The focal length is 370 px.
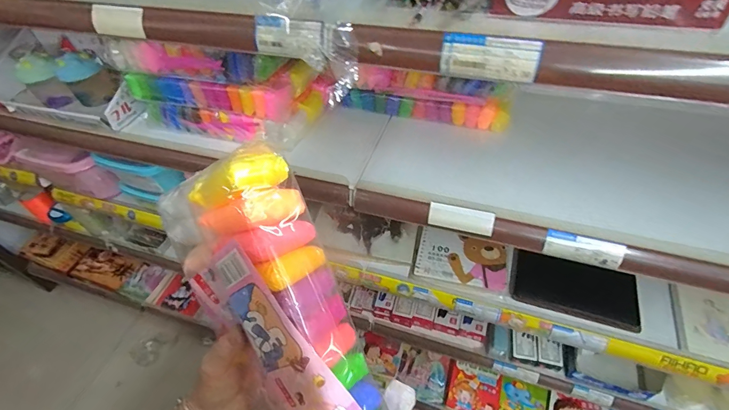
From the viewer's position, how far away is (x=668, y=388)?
2.653 feet

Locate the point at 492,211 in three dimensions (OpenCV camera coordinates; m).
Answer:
(0.180, 0.009, 0.524)

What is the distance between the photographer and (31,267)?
1.551m

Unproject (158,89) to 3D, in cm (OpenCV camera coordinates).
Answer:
(-36.5, -20.4, 66.1)

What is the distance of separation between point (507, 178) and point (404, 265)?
0.280 m

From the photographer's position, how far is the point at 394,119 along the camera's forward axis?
0.695 metres

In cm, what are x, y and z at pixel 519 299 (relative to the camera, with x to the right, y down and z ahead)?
(29.0, 17.7, 69.6)

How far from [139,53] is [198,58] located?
0.113 metres

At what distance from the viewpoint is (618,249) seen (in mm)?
480

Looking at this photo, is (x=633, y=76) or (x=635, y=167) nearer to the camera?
(x=633, y=76)

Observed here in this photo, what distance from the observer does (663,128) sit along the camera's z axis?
622 millimetres

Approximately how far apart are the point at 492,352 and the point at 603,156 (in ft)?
1.661

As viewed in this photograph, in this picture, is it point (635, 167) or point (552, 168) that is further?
point (552, 168)

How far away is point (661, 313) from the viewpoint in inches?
26.03

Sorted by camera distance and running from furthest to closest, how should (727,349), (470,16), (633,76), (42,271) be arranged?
(42,271), (727,349), (470,16), (633,76)

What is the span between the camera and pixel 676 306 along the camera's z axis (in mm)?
671

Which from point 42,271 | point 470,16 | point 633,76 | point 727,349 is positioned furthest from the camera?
point 42,271

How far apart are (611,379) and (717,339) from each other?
10.04 inches

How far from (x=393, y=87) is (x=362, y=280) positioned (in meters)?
0.385

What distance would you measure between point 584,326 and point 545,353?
226 mm

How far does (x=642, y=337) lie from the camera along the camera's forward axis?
641mm

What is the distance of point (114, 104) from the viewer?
27.88 inches

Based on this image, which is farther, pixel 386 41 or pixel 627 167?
pixel 627 167
